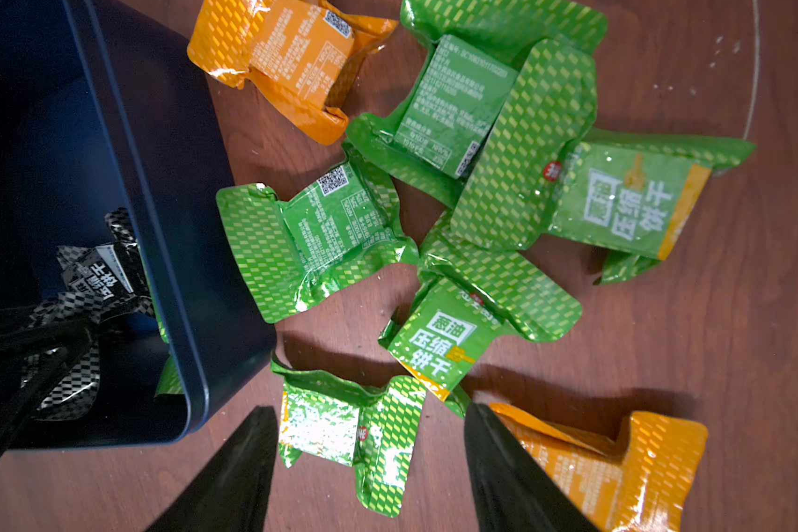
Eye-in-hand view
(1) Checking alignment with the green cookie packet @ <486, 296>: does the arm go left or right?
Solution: right
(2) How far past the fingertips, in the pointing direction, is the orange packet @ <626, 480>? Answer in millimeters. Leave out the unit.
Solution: 11
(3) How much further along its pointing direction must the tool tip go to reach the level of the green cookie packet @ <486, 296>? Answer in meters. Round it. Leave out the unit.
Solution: 0.05
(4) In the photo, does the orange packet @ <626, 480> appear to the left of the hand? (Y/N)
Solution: N.
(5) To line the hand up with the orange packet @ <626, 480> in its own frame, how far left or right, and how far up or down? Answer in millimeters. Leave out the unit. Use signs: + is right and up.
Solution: 98, -44
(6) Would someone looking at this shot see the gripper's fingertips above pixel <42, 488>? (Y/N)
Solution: Y.
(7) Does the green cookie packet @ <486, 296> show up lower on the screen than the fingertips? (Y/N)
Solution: N.
